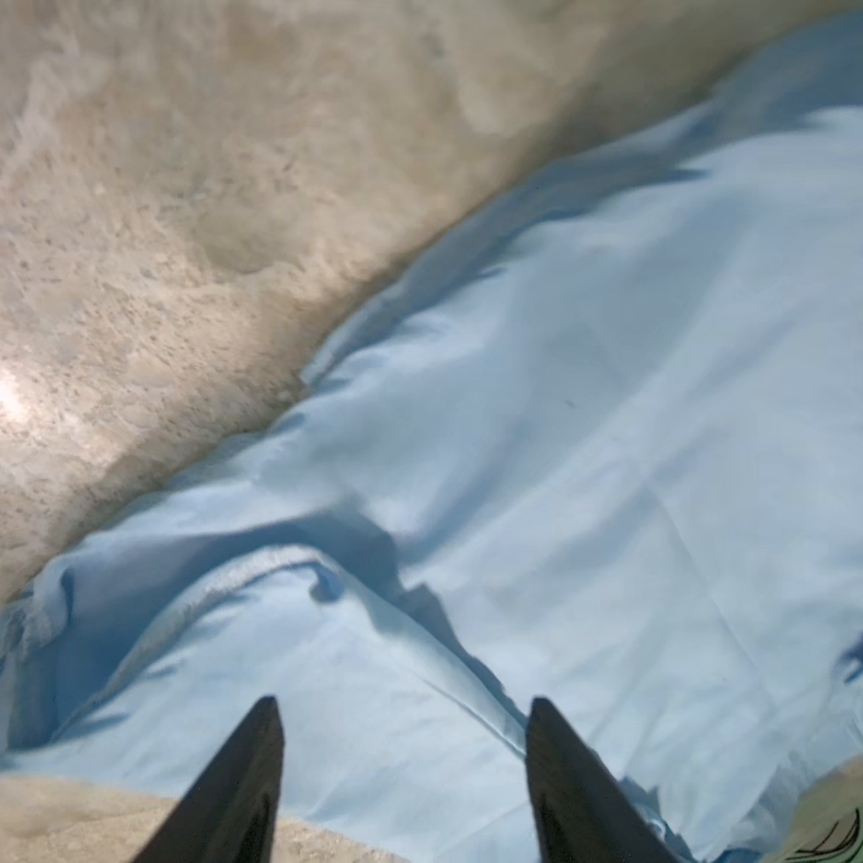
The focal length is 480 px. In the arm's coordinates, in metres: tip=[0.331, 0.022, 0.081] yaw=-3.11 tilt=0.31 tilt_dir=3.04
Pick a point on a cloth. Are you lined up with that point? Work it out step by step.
Cloth: pixel (597, 483)
Spot straight below the gripper: (341, 530)
Gap right in the image ≈ 0.093 m
Gap up in the image ≈ -0.006 m, ignoring height (the point only appears above the landing spot because of the viewpoint)
Image right, in the arm's axes = (cos(yaw), sin(yaw)) = (cos(-3.11), sin(-3.11)) = (-1.000, -0.032)
Image up, in the arm's axes = (-sin(yaw), cos(yaw)) = (0.032, -1.000)
Move = gap right × image right + gap up × image up = 0.093 × (-1.000, -0.032) + (-0.006) × (0.032, -1.000) = (-0.093, 0.003) m
Goal = tip + move = (0.331, 0.022) + (-0.093, 0.003) = (0.238, 0.025) m
Distance to move = √((-0.093)² + 0.003²) = 0.093 m
Lined up (within 0.02 m)? 0.093 ≥ 0.02, so no
